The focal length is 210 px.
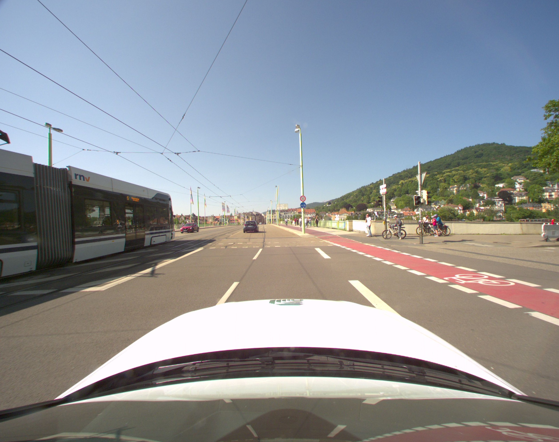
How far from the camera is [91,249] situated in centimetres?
819

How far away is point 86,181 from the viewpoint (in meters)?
8.04

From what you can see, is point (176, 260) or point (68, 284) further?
point (176, 260)

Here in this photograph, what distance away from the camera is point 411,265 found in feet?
22.2

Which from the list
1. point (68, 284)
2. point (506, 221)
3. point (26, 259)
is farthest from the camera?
point (506, 221)

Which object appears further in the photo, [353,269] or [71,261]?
[71,261]

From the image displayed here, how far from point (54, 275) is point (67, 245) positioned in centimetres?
157

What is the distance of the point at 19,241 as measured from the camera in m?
5.94

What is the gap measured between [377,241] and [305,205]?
876 cm

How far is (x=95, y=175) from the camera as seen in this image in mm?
8531

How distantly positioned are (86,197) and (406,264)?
12.0 m

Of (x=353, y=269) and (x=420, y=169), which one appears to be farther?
(x=420, y=169)

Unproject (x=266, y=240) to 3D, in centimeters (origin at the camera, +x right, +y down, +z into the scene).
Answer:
(-121, 148, 1535)

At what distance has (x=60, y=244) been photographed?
710 centimetres

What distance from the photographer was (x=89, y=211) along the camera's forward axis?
814 cm

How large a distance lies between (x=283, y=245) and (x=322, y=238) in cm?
502

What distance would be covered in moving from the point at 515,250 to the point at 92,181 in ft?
61.9

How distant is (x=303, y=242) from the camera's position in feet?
45.4

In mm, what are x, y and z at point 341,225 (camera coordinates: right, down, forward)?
(6499, 682, 23524)

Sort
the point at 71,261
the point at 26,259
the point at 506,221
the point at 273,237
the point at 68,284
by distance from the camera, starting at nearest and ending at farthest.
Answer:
1. the point at 68,284
2. the point at 26,259
3. the point at 71,261
4. the point at 273,237
5. the point at 506,221

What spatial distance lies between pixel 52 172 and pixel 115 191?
8.76 feet

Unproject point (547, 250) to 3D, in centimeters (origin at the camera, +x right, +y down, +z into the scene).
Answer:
(1237, 140, 979)

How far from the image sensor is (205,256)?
8.90 metres
